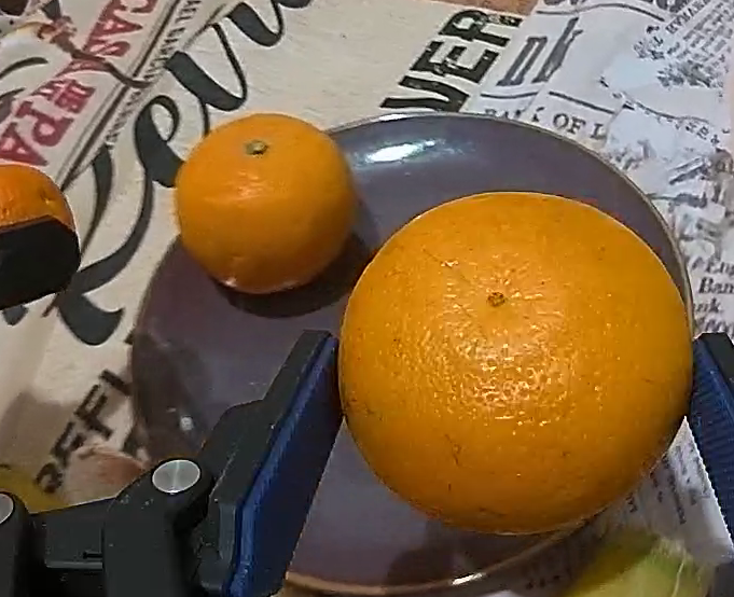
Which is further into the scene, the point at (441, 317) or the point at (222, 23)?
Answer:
The point at (222, 23)
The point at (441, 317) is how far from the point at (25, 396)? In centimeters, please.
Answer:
23.3cm
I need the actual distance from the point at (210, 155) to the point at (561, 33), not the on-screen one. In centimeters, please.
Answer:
19.6cm
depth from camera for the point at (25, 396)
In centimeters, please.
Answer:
26.3cm
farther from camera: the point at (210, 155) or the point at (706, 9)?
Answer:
The point at (706, 9)
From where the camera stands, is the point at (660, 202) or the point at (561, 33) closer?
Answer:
The point at (660, 202)
